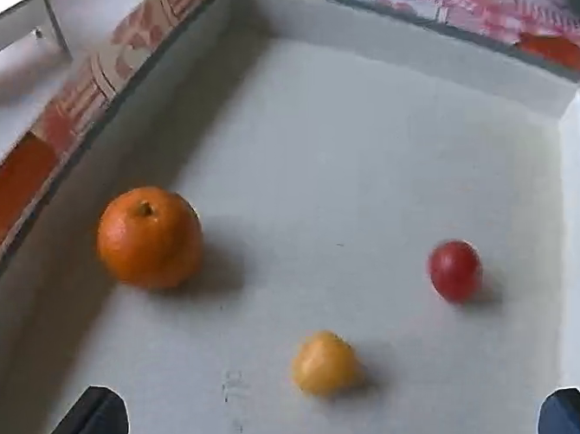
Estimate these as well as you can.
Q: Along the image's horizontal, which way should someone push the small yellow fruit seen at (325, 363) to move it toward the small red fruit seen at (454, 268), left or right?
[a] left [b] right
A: [b] right
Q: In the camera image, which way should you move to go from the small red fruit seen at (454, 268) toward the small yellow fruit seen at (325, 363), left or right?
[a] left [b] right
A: [a] left
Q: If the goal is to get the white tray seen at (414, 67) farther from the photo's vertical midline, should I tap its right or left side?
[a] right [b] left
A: [b] left
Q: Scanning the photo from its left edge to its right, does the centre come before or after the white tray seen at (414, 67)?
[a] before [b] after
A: [a] before
